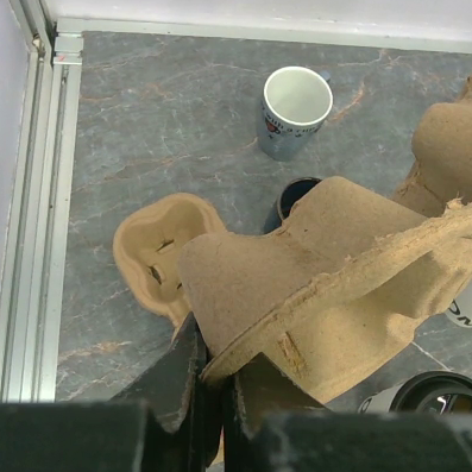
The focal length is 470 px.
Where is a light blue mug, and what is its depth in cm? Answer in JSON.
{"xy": [299, 99], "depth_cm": 47.9}
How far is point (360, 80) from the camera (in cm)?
57.9
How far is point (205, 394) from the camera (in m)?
0.090
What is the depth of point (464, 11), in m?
0.585
